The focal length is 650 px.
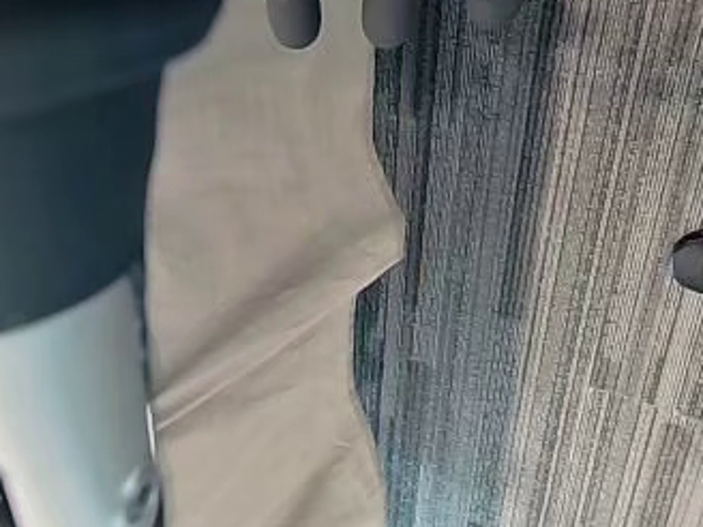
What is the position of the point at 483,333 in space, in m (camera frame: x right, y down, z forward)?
(0.169, 0.088, 0.843)

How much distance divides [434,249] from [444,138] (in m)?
0.15

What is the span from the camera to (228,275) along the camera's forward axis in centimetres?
43.2

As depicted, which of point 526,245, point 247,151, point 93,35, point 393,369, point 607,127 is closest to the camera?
point 93,35

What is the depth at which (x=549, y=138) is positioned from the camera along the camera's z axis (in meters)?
0.68

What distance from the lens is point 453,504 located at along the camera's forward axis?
1034 mm

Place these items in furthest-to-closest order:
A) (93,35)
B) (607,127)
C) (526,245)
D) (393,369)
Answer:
(393,369)
(526,245)
(607,127)
(93,35)

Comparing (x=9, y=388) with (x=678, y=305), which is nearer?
(x=9, y=388)

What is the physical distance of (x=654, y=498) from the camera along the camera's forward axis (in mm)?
858

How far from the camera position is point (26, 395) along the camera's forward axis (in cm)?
6.8

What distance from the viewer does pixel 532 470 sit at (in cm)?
92.6

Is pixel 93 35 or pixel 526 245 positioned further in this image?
pixel 526 245

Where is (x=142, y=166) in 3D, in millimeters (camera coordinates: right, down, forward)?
(-22, -10, 67)

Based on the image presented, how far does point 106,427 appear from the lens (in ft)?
0.25

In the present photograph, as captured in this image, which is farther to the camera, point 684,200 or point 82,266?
point 684,200

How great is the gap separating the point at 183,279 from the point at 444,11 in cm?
42.9

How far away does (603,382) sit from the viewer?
2.628 ft

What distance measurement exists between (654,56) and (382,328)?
0.49 metres

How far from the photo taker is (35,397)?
0.07 meters

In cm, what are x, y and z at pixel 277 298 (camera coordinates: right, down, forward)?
(-5.4, 2.5, 47.5)

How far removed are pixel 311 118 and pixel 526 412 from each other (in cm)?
56.6

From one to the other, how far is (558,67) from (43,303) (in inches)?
25.97
